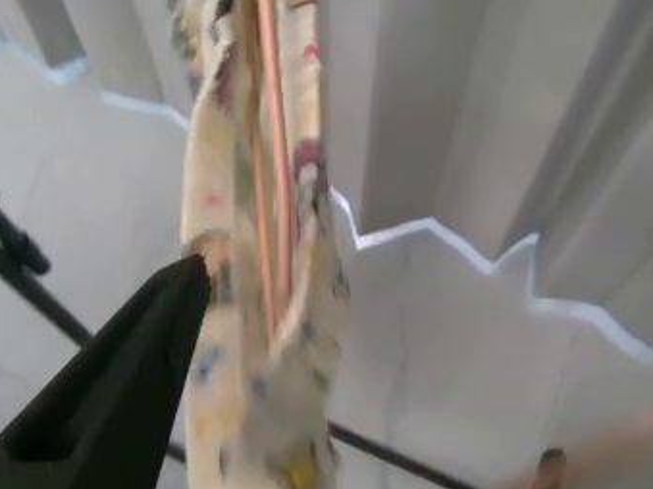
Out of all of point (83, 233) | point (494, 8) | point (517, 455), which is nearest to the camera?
point (494, 8)

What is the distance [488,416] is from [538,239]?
0.335m

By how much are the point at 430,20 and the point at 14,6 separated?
827 mm

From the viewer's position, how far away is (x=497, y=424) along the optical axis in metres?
1.060

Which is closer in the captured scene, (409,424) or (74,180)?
(409,424)

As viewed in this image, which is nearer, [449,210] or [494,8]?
[494,8]

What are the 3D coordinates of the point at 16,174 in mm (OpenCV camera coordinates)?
(-597, -134, 1282)

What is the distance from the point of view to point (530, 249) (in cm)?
115.9

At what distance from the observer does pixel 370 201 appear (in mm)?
1146

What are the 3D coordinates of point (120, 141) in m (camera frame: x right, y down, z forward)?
(-0.406, -0.204, 1.306)

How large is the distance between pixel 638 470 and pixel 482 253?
0.480 metres

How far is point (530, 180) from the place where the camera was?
92.7 cm

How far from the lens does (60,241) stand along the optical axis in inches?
48.09

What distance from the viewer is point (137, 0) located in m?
1.062

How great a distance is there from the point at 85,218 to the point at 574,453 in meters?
1.004

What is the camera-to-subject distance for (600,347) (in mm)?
1106

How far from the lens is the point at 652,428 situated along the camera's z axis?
1.042 meters

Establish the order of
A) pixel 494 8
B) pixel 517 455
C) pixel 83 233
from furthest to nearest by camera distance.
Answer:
pixel 83 233 > pixel 517 455 > pixel 494 8

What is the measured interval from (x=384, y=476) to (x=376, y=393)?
143 mm

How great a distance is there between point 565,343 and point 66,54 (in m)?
1.138

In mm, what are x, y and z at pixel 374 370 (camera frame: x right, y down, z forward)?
(89, 227, 1109)

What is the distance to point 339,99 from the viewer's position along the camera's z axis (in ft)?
3.332

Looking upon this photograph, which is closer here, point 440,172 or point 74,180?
point 440,172
